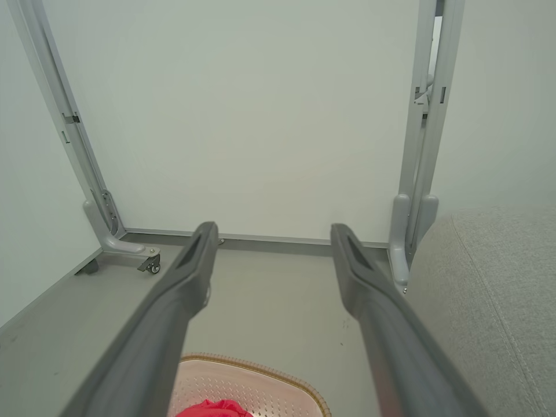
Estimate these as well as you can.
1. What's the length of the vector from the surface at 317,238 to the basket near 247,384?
49.4 cm
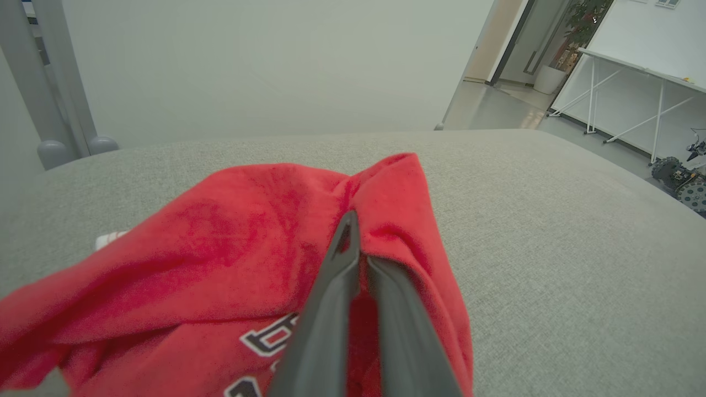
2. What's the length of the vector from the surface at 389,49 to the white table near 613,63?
322.7 cm
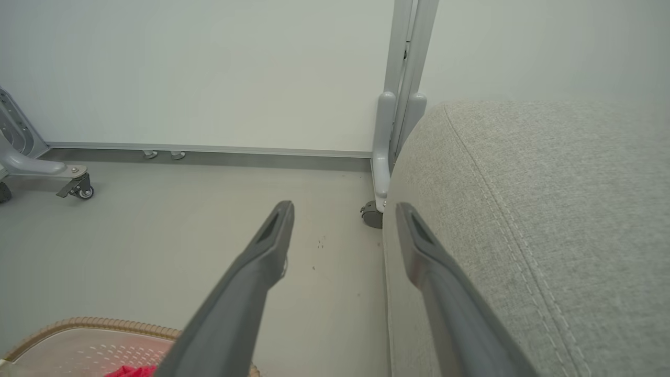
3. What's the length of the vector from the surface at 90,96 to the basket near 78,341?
59.5 cm
